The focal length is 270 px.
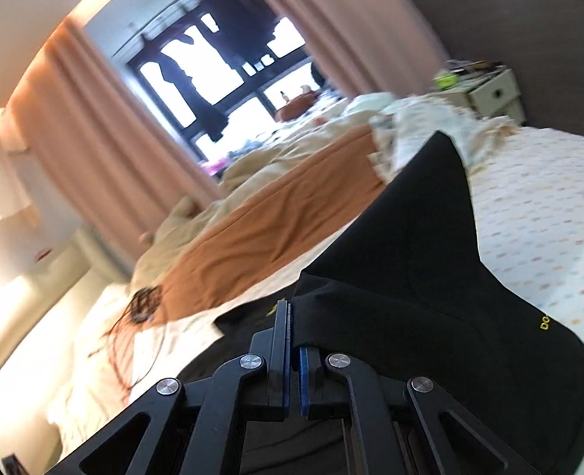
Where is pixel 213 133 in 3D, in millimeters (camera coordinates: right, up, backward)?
(-533, 714, -1683)

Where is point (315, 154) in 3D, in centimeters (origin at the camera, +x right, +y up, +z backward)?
(6.6, 22.9, -71.9)

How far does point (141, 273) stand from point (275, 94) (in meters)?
1.817

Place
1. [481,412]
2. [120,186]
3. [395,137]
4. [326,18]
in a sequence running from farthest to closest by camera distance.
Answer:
[120,186] > [326,18] > [395,137] > [481,412]

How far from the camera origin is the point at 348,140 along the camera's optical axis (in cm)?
70.7

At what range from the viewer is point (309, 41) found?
3.588ft

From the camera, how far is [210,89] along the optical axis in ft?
6.534

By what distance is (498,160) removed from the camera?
38.4cm

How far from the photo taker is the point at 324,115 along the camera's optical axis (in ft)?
4.508

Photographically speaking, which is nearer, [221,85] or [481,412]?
[481,412]

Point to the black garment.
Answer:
(416, 279)

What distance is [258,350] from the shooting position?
9.0 cm

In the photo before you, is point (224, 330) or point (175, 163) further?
point (175, 163)

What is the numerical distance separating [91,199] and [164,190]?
0.533 meters

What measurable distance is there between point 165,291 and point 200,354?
31.4cm

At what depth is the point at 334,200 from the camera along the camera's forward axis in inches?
27.04

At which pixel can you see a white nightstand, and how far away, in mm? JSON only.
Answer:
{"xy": [494, 92], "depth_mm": 839}

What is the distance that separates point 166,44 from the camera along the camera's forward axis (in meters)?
1.435

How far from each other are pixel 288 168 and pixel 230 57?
155.7 cm
